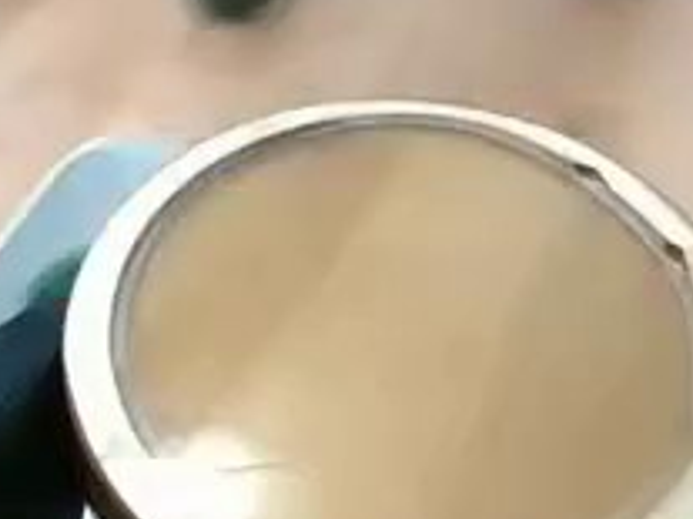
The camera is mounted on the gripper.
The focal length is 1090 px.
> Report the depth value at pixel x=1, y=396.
Roughly 7.9 cm.
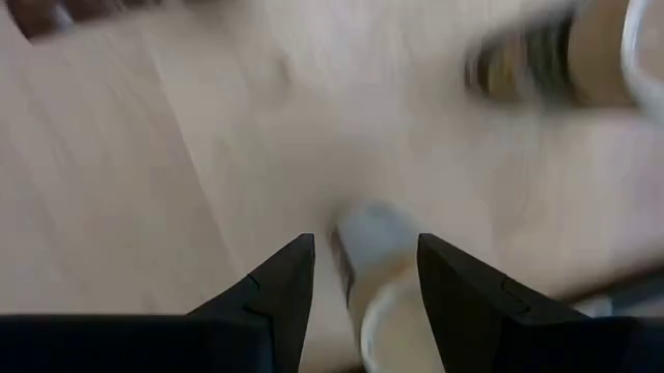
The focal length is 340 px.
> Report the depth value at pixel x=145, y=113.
Roughly 20.2 cm.
